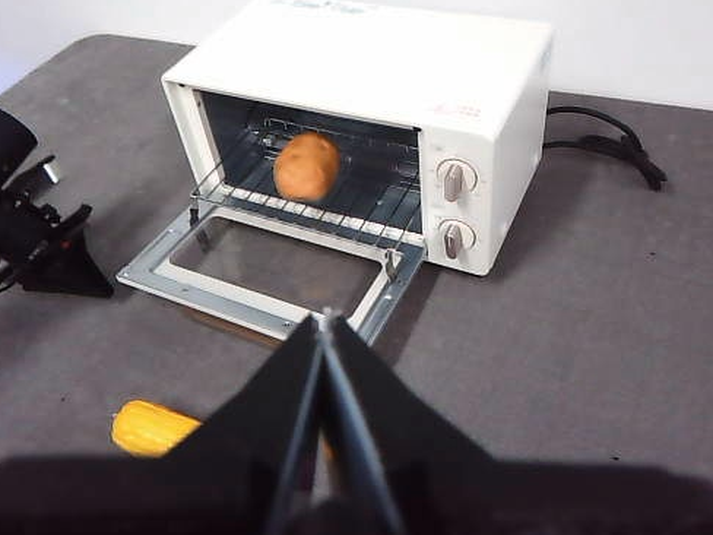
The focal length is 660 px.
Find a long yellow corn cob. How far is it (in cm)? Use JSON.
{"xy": [149, 429], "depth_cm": 56.5}
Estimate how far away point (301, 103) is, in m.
0.623
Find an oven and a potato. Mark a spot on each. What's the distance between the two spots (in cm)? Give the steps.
Oven: pixel (405, 59), depth ≈ 65.9 cm
Potato: pixel (306, 164), depth ≈ 68.2 cm
Offset across the image ≈ 14.4 cm
Depth offset = 68.2 − 65.9 = 2.3 cm
Total distance = √(offset across the image² + depth offset²) = √(14.4² + 2.3²) = 14.6 cm
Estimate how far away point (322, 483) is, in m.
0.400
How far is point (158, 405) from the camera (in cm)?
63.1
